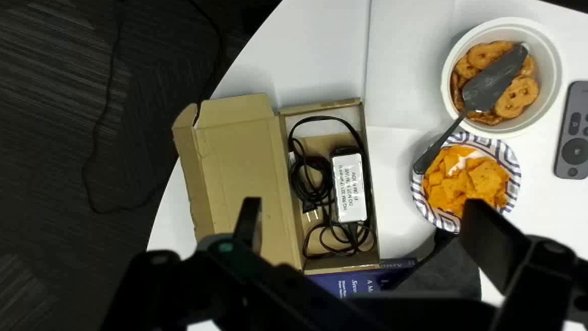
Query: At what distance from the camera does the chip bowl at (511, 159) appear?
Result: Roughly 51.8 cm from the viewpoint.
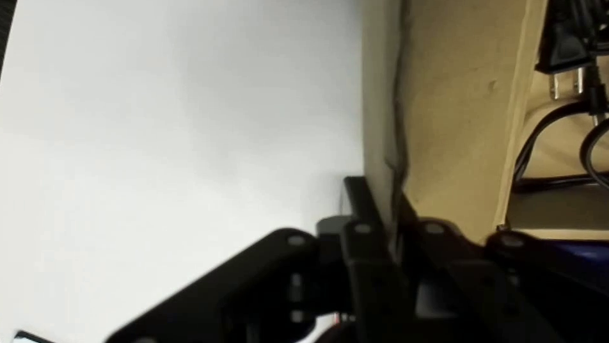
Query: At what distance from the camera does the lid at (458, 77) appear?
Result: Roughly 15.9 cm from the viewpoint.
